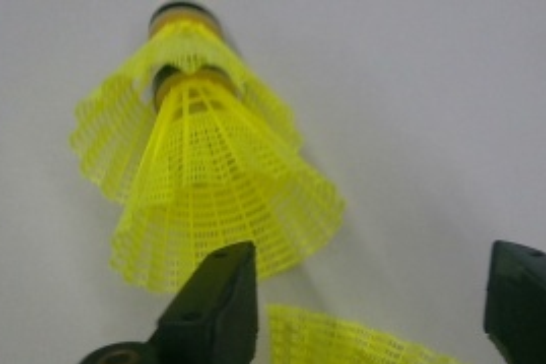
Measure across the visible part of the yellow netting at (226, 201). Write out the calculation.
Real size ≈ 6.7 cm
Opposite edges: (140, 169), (327, 240)
Apparent size = √((327 - 140)² + (240 - 169)²) = 200 px
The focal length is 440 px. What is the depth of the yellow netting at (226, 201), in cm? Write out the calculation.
Distance = focal length × real size / apparent size = 440 × 6.7 / 200 = 14.7 cm
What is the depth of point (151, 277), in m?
0.134
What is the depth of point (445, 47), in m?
0.200
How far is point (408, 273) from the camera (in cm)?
16.6
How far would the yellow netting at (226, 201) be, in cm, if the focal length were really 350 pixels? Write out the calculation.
Distance = focal length × real size / apparent size = 350 × 6.7 / 200 = 11.7 cm
